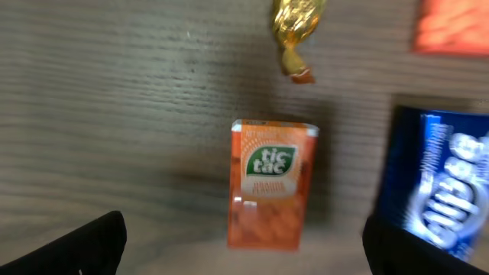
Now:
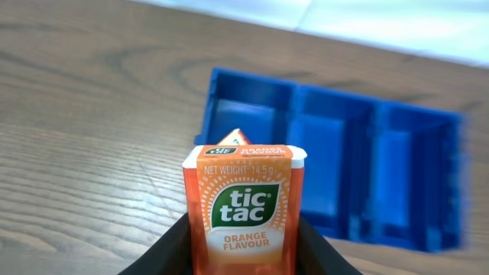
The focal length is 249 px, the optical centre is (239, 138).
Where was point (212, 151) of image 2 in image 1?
moved
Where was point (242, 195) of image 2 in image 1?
moved
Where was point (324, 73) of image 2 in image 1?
out of view
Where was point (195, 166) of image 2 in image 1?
moved
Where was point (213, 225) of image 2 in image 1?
moved
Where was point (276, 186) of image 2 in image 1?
moved
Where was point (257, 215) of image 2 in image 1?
moved
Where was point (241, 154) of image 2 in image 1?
moved
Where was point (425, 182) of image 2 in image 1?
out of view
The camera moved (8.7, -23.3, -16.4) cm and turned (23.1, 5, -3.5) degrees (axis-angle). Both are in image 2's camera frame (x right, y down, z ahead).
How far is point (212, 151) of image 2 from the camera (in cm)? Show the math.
Match in image 1: it moved, so can't triangulate
Depth by eye ≈ 7.2 cm
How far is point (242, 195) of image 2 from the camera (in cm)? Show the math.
Match in image 1: it moved, so can't triangulate
Depth by eye ≈ 7.0 cm
